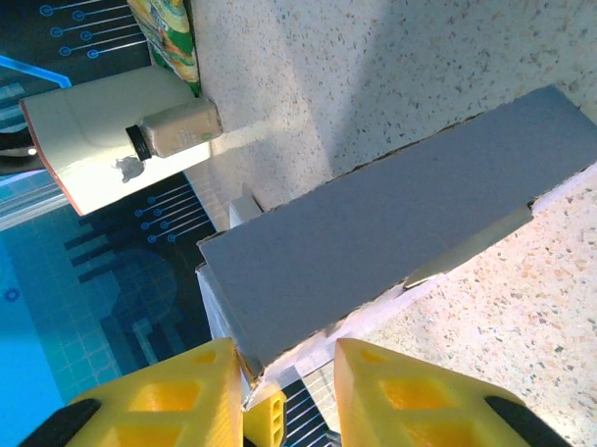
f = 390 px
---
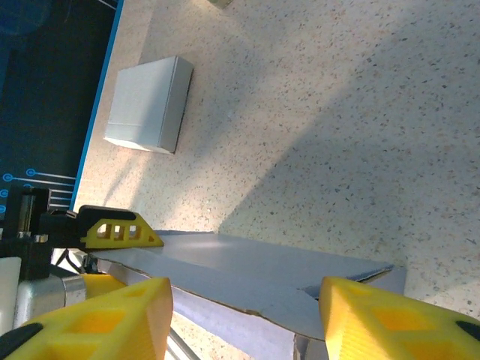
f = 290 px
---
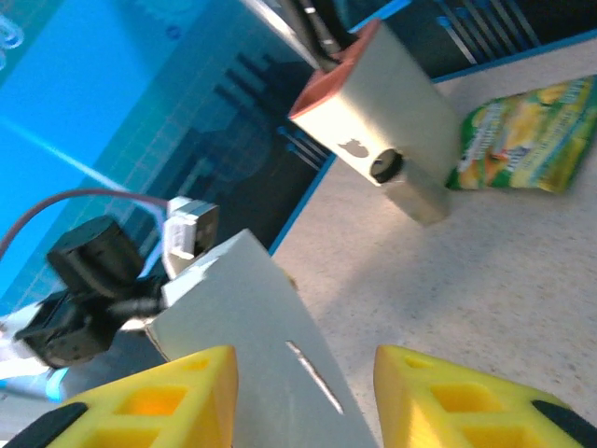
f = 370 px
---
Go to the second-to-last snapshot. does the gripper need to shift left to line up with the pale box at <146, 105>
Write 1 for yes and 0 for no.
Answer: 1
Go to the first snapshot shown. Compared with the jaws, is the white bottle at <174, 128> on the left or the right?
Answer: left
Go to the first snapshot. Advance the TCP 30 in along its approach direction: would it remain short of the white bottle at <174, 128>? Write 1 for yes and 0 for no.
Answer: 0
